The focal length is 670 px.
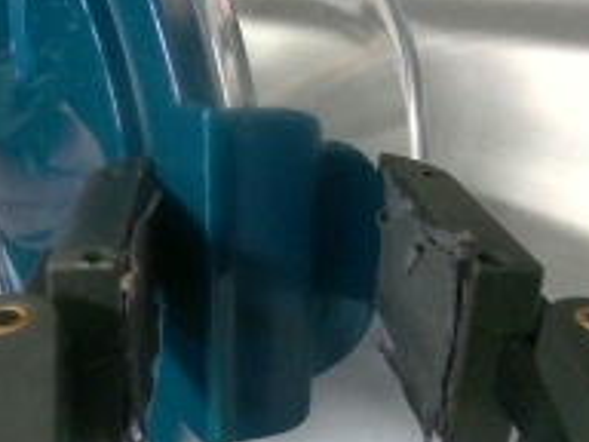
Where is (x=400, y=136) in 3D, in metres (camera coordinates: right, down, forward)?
(0.025, -0.021, 0.165)

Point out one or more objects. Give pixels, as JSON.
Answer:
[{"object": "clear glass bowl", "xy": [302, 10]}]

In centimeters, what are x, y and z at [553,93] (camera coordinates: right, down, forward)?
(6.6, -3.3, 18.2)

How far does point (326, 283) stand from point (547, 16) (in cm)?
13.2

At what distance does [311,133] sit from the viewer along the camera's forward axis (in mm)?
91

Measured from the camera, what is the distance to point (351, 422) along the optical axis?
0.18 m

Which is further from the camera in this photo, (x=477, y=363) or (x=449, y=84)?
(x=449, y=84)

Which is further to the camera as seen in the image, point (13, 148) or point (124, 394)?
point (13, 148)

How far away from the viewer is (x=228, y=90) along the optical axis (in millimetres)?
91

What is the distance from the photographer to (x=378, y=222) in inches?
4.02

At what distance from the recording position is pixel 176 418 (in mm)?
98

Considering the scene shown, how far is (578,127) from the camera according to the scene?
0.17 meters

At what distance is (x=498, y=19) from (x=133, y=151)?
0.14 meters

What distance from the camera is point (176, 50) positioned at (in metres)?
0.09

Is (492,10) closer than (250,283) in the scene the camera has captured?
No

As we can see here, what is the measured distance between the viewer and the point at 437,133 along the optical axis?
0.642 feet

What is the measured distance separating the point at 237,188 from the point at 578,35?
0.14m
